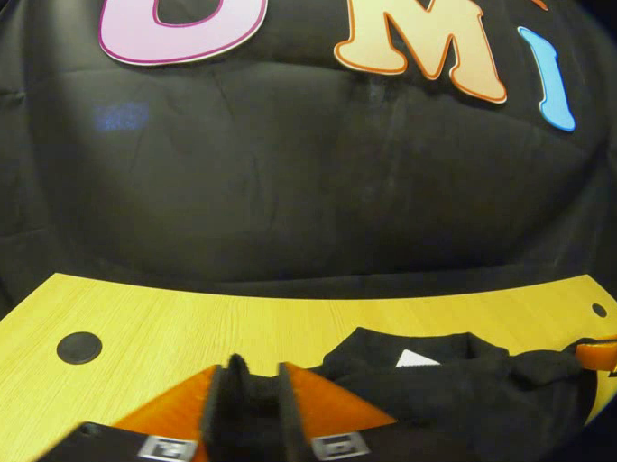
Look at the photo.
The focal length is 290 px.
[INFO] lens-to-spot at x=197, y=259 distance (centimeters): 39.5
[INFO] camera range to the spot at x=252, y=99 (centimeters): 31.9
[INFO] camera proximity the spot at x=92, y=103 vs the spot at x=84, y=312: spot at x=84, y=312
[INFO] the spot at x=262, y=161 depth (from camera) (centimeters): 35.2
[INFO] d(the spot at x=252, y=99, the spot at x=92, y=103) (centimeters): 23.8
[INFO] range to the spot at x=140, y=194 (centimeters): 34.6
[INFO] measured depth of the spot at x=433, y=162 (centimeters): 38.6
